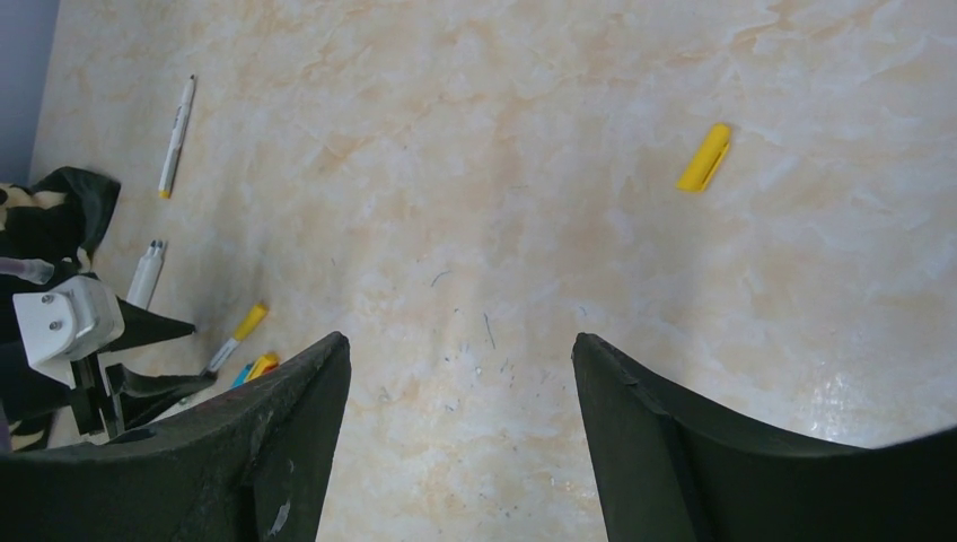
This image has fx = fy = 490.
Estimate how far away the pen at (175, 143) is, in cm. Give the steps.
Actual span ≈ 13.2 cm
Endpoints: (162, 198), (192, 76)
Span in pixels = sqrt((192 - 162)^2 + (198 - 76)^2) = 126 px
Depth = focal length * actual span / span in pixels = 490 * 13.2 / 126 = 51.3 cm
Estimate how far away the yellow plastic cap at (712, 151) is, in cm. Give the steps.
Actual span ≈ 4.1 cm
Endpoints: (688, 190), (728, 127)
Span in pixels = sqrt((728 - 688)^2 + (190 - 127)^2) = 75 px
Depth = focal length * actual span / span in pixels = 490 * 4.1 / 75 = 26.8 cm
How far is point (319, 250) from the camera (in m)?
0.410
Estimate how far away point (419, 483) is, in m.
0.347
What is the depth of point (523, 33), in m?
0.344
